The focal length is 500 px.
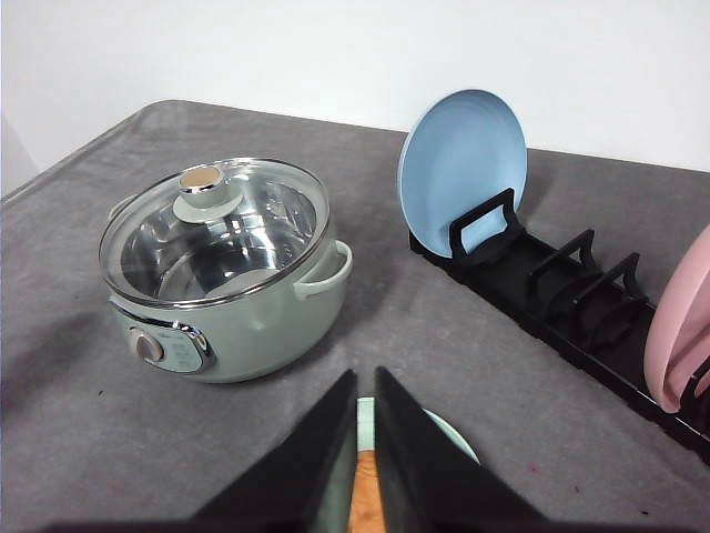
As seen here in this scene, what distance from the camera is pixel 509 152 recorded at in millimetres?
633

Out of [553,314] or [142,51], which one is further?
[142,51]

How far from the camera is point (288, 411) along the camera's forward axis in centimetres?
51.2

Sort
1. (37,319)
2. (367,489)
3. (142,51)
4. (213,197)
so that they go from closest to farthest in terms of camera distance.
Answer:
(367,489) < (213,197) < (37,319) < (142,51)

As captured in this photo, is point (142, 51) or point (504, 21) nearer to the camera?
point (504, 21)

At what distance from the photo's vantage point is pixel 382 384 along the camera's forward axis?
0.401 feet

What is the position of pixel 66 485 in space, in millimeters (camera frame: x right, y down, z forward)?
(-283, 209, 477)

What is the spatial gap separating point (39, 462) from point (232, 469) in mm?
198

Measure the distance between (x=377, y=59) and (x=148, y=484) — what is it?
0.71 meters

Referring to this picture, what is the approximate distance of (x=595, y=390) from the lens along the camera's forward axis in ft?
1.63

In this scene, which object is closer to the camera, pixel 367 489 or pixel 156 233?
pixel 367 489

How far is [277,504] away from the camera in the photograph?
70 mm

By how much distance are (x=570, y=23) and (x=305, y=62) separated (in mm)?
449

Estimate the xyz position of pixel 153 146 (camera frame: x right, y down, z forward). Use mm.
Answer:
(-401, -226, 958)

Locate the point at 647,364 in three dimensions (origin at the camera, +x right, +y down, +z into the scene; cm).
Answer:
(22.7, 8.0, 40.5)

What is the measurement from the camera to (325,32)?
2.820 feet

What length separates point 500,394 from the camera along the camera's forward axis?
50.3 cm

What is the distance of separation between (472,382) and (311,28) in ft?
2.18

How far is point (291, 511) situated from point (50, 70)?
1470mm

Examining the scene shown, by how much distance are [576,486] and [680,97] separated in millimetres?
555

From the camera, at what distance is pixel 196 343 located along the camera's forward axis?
46.3cm

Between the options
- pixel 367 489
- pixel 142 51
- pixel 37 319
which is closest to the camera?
pixel 367 489

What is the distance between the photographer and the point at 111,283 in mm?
481
